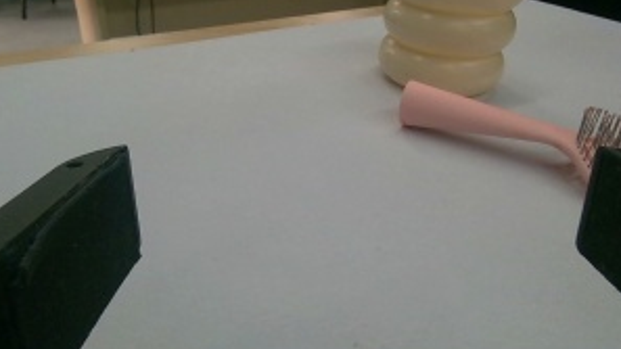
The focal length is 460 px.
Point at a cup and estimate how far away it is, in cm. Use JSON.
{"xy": [452, 19], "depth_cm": 32.4}
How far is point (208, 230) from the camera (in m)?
0.215
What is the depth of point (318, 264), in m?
0.200
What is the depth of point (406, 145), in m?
0.295
